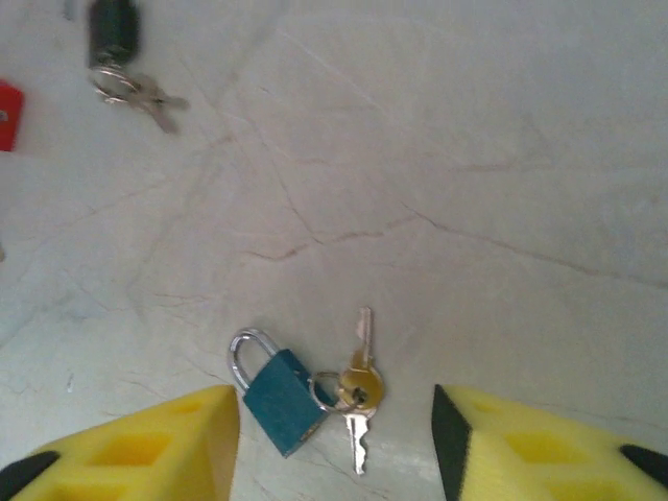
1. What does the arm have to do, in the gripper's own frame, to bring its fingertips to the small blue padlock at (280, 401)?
Left 0.7 inches, then down 1.0 inches, then forward 1.0 inches.
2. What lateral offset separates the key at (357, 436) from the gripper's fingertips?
Right 0.3 inches.
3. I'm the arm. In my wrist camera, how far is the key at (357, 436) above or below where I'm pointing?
Down 1.3 inches.
